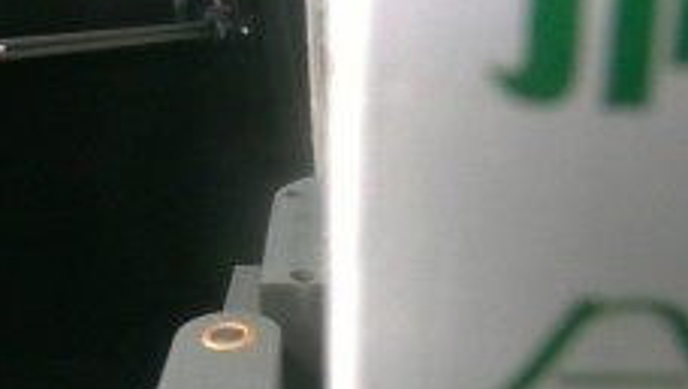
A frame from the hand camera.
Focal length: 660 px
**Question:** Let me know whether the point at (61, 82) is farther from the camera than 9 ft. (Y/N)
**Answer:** N.

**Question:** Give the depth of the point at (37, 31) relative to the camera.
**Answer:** 4.2 ft.

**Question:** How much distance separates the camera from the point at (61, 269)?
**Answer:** 4.4 ft.

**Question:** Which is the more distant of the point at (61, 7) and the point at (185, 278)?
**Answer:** The point at (185, 278).

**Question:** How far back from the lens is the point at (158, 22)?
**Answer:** 4.8 ft.

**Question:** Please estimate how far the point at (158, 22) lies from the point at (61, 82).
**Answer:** 0.9 ft.

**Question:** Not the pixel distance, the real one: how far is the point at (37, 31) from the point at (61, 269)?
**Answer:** 1.6 ft.

